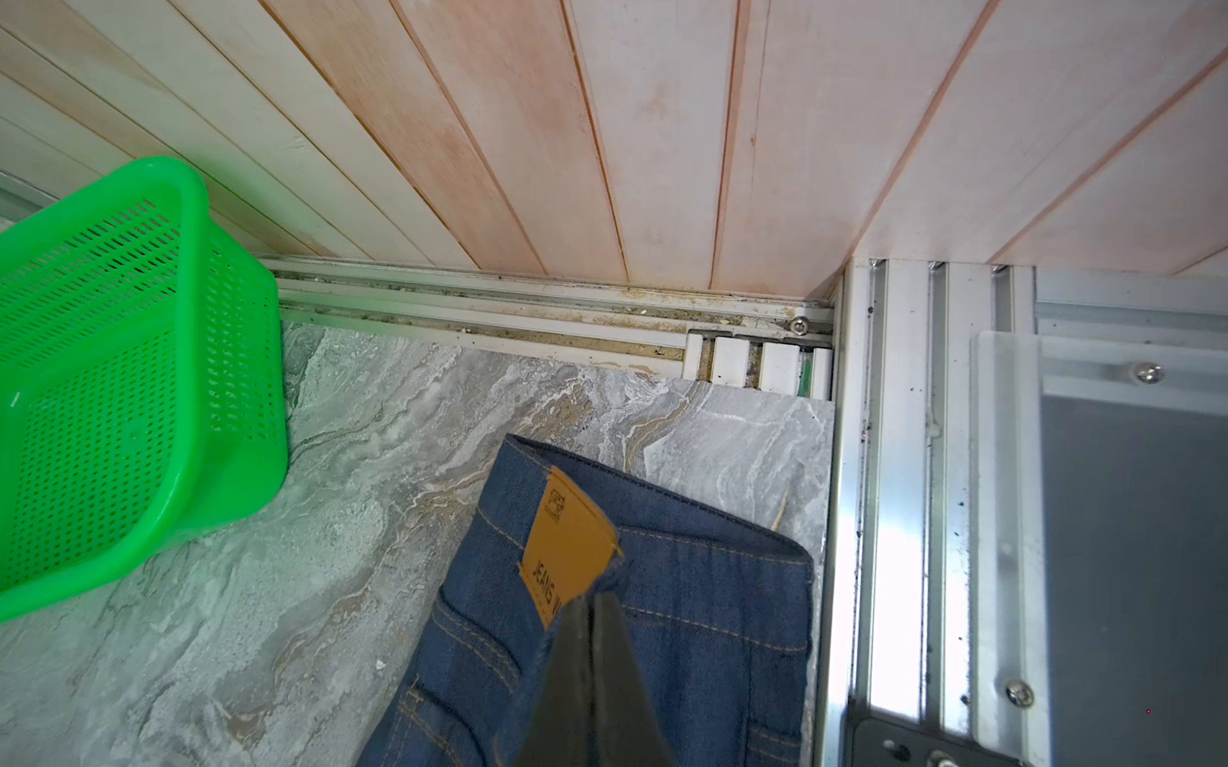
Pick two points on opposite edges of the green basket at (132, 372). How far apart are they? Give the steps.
Actual span ≈ 25.3 cm
Opposite edges: (144, 160), (144, 561)
Apparent span = 561 − 160 = 401 px
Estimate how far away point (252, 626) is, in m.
0.299
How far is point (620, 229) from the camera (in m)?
0.280
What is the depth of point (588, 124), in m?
0.208
